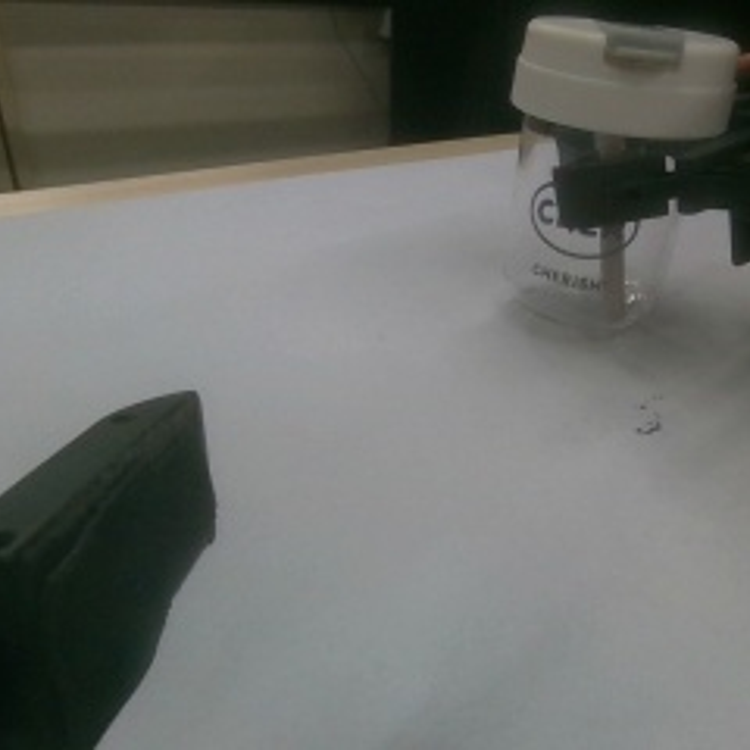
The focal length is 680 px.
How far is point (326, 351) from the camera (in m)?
0.269
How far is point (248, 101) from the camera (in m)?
1.551
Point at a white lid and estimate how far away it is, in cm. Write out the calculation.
Position in the image: (635, 82)
Opposite edges: (515, 67), (733, 91)
Apparent size = sqrt((733 - 515)^2 + (91 - 67)^2) = 219 px
Actual size ≈ 7.8 cm
Distance from the camera = focal length * actual size / apparent size = 680 * 7.8 / 219 = 24.2 cm
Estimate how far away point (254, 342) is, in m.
0.270
